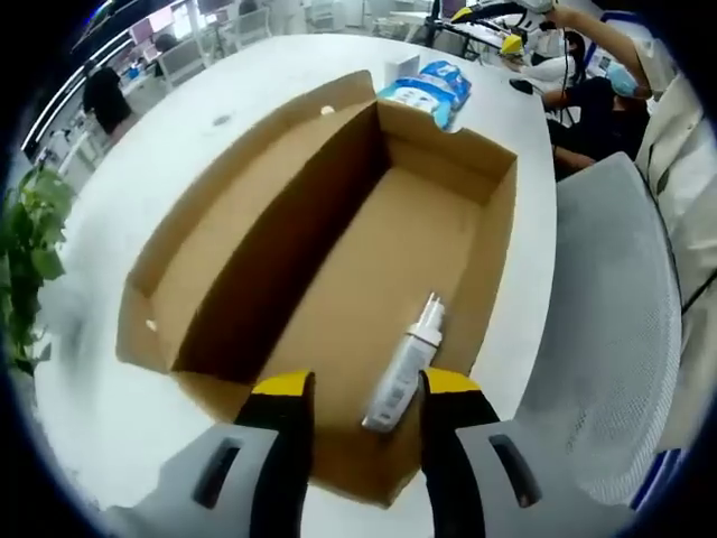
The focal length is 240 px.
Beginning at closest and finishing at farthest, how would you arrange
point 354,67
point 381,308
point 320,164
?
point 320,164, point 381,308, point 354,67

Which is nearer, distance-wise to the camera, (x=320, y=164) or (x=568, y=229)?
(x=320, y=164)

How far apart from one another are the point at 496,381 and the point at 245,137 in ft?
1.311

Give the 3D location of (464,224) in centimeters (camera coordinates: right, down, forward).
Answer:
(10.8, -4.7, 24.6)

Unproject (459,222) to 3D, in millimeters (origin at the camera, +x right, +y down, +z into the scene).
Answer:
(103, -50, 247)

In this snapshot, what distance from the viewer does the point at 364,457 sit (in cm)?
13.5

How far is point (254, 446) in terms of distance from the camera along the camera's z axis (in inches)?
1.92

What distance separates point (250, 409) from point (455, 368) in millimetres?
113

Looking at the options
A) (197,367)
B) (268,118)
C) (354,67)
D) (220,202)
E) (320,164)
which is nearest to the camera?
(197,367)

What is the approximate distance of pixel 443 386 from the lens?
85 millimetres

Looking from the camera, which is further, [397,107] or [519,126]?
[519,126]

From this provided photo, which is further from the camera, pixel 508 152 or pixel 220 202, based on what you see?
pixel 220 202

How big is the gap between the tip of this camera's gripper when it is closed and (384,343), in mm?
75

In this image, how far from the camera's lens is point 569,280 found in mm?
240

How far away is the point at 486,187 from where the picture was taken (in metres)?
0.228

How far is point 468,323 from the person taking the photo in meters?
0.145

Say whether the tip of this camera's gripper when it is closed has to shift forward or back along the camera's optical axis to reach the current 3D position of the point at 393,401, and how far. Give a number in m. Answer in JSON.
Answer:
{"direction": "forward", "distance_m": 0.028}

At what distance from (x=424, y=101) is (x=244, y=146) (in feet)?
0.862

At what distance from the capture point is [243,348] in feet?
0.551

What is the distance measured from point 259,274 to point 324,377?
0.329 ft

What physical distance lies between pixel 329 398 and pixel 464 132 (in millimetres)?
269

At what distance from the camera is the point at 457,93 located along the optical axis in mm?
325

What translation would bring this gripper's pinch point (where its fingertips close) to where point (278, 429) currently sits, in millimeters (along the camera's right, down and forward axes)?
(-26, 2, -65)

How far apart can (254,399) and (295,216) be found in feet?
0.448

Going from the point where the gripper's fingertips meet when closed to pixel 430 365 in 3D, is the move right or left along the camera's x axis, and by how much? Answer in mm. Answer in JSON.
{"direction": "right", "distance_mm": 52}

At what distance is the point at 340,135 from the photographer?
179 millimetres

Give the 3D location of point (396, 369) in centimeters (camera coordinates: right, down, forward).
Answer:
(2.1, 7.6, 16.3)
